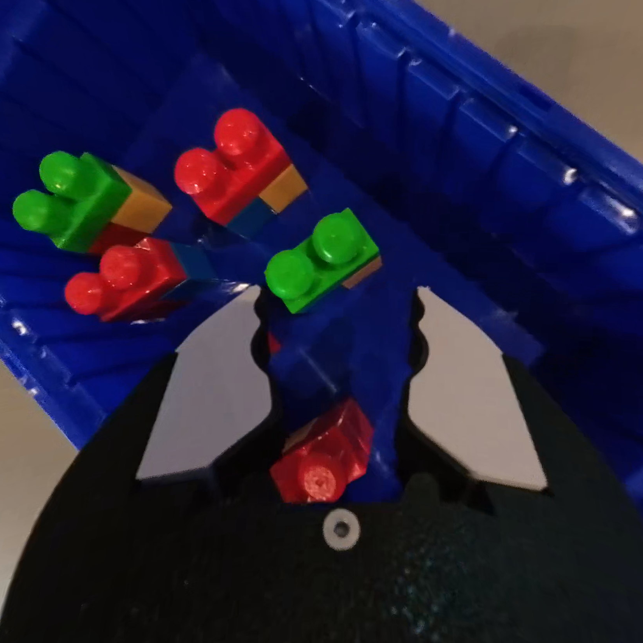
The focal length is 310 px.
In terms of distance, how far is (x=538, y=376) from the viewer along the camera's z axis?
0.693 ft

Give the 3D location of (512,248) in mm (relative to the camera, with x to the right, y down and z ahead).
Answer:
(134, -51, 210)

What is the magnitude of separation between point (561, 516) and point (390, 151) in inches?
9.20

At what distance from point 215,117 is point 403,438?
29.1 cm

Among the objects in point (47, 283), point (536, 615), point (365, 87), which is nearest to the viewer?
point (536, 615)

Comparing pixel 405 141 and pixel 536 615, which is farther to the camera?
pixel 405 141

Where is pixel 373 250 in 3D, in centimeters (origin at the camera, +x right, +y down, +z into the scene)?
(3.0, -4.0, 17.6)

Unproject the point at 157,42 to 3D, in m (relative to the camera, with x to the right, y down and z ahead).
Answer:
(-0.123, -0.210, 0.236)

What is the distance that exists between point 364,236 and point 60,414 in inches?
7.62

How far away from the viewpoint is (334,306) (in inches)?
9.57

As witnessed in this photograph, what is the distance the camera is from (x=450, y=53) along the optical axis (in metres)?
0.127

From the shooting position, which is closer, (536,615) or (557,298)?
(536,615)

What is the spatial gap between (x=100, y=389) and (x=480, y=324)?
0.821 ft

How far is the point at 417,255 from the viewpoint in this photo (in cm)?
22.6

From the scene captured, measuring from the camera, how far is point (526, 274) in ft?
0.689

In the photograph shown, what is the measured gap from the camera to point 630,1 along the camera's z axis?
0.189 metres

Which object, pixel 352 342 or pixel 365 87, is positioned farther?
pixel 352 342

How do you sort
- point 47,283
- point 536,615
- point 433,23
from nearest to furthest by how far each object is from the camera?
point 536,615 → point 433,23 → point 47,283

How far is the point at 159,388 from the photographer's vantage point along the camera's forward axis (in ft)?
0.269

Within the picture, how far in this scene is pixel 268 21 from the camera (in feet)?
0.666

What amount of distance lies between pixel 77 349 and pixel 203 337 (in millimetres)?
162

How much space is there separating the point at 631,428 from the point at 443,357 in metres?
0.126

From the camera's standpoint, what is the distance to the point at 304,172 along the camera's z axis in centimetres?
24.3
